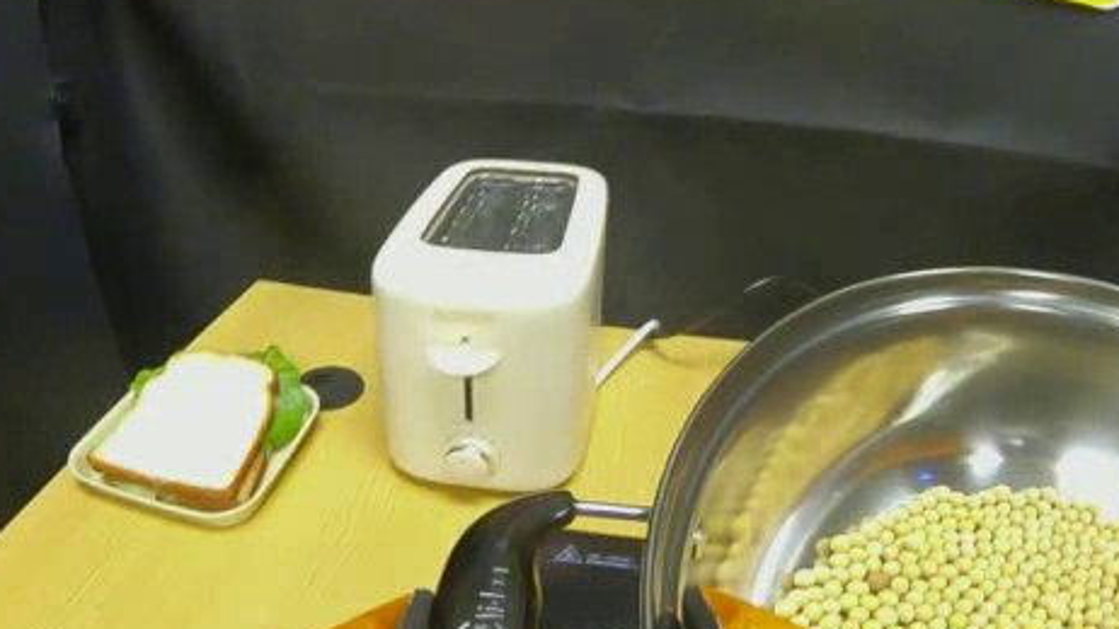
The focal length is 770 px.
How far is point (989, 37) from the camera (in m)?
0.602
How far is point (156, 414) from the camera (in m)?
0.413
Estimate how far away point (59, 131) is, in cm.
60.2
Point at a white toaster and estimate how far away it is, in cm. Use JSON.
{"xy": [485, 264], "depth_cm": 39.4}
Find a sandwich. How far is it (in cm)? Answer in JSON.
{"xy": [185, 446], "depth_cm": 39.4}
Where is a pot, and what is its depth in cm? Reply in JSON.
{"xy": [970, 381], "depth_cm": 21.6}
